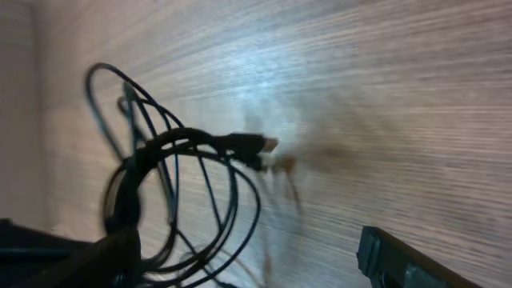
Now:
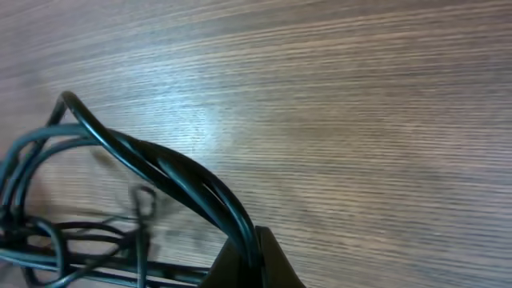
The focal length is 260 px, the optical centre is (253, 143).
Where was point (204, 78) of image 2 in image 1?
[310, 61]
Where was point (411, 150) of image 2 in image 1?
out of view
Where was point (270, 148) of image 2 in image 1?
[384, 136]
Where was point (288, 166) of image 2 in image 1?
[405, 156]
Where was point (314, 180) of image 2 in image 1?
[438, 174]
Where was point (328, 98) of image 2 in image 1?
[465, 78]
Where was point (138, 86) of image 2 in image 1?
[244, 73]
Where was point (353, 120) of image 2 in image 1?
[502, 104]
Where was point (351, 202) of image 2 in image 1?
[491, 203]
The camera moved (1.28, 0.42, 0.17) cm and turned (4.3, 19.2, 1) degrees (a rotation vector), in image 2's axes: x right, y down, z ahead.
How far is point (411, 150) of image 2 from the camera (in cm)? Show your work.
Same point in image 1: out of view, so can't triangulate
Depth: about 15.3 cm
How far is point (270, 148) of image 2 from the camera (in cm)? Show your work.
Same point in image 1: (384, 136)
Lens distortion: small
Corrected for the turn = (384, 136) rotated by (-4.3, -19.2, -1) degrees = (287, 154)
Disparity in x = 287 - 270 = 17 px
Pixels from centre = 287 - 253 = 34 px
Depth = (focal length * move right - pixels from centre * move ahead) / disparity = (260 * 1.28 - 34 * 0.17) / 17 = (332.8 - 5.78) / 17 = 327.02 / 17 = 19.2 cm
